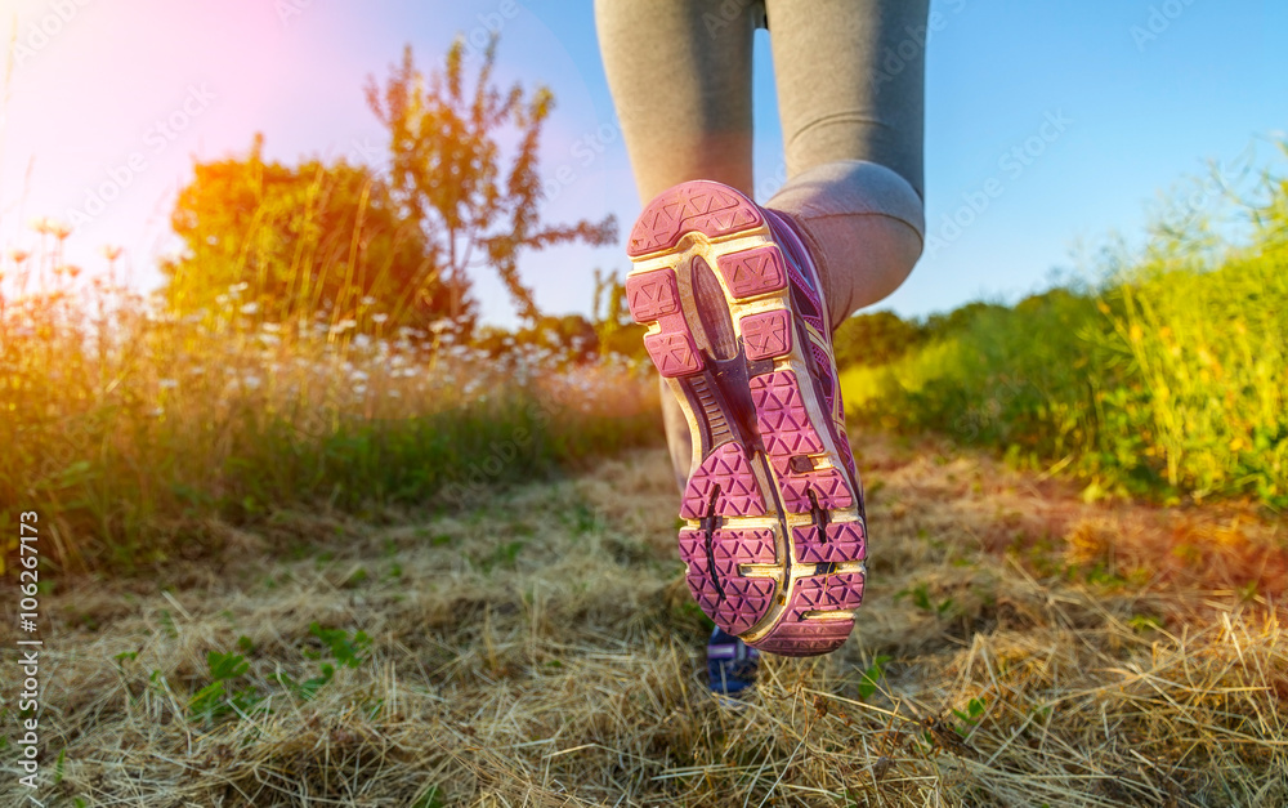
What depth does the camera see the running shoe near (x=754, y=416) at?
A: 548 millimetres
B: 2637 millimetres
C: 1201 millimetres
D: 250 millimetres
-> A
What width must the gripper clear to close on the running shoe near (x=754, y=416)?
A: 92 millimetres
B: 29 millimetres
C: 51 millimetres
D: 16 millimetres
-> A
wondering how long the running shoe near (x=754, y=416) is
A: 135 millimetres
B: 62 millimetres
C: 295 millimetres
D: 28 millimetres
-> C
